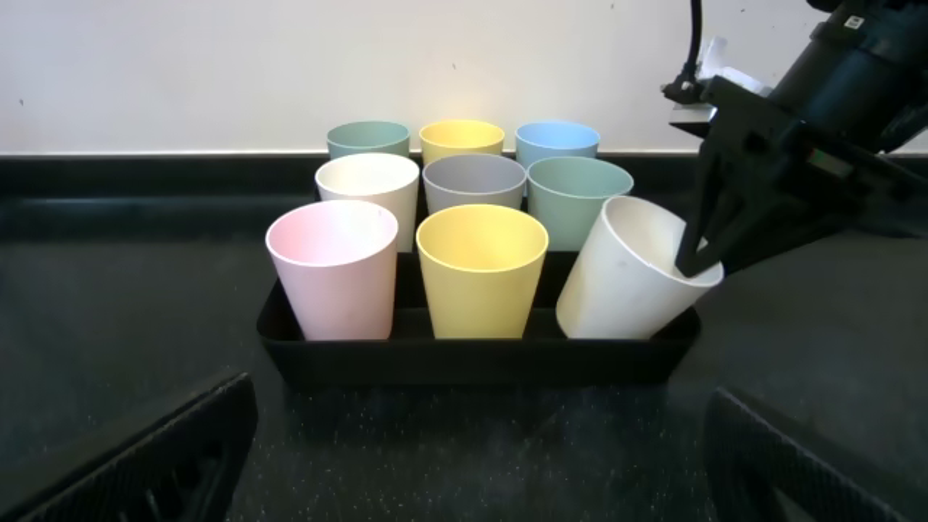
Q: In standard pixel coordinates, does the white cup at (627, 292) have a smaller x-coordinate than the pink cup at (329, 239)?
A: No
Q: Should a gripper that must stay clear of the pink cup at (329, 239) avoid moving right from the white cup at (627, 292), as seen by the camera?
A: No
